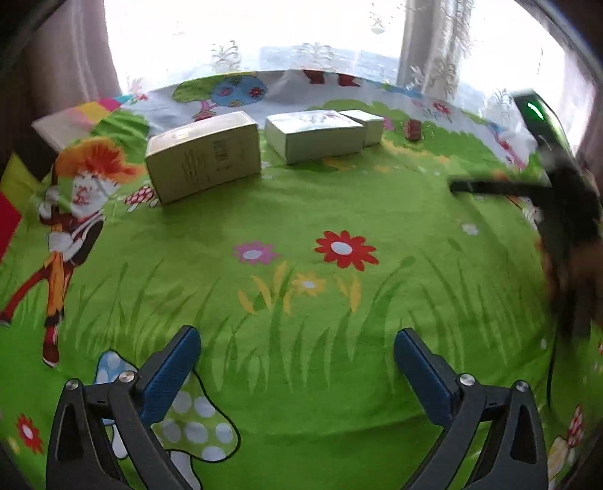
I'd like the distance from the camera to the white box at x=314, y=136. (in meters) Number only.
0.202
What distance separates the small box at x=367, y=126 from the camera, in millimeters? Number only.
227
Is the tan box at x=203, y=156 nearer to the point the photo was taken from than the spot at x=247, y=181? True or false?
true
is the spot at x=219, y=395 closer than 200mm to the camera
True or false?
true
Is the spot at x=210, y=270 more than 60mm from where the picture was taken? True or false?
true
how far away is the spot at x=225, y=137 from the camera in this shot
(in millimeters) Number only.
163
